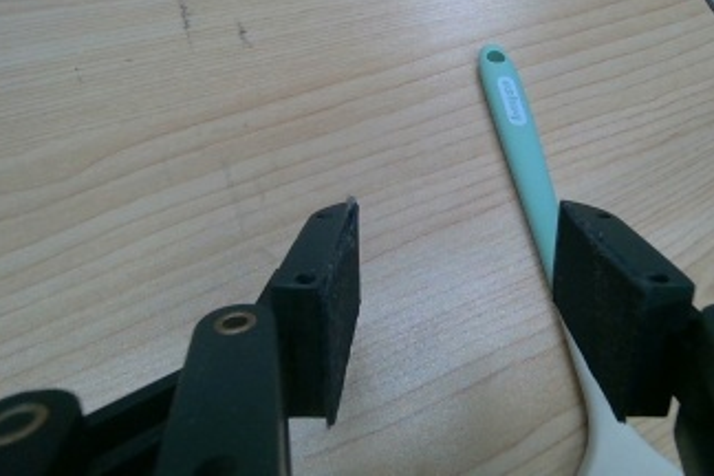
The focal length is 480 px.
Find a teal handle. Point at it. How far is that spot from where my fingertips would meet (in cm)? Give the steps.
Where the fingertips would meet: at (449, 243), depth ~ 11.4 cm
Teal handle: at (512, 117), depth ~ 17.8 cm
Ahead = object depth - fingertip depth = 17.8 - 11.4 = 6.4 cm
Right of the fingertips ~ 2.9 cm
Down from the fingertips ~ -4.2 cm
Total distance = sqrt(ahead**2 + right**2 + down**2) = sqrt(6.4**2 + 2.9**2 + (-4.2)**2) = 8.2 cm
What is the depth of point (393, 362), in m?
0.140
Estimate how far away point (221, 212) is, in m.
0.159
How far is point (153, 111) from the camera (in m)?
0.177
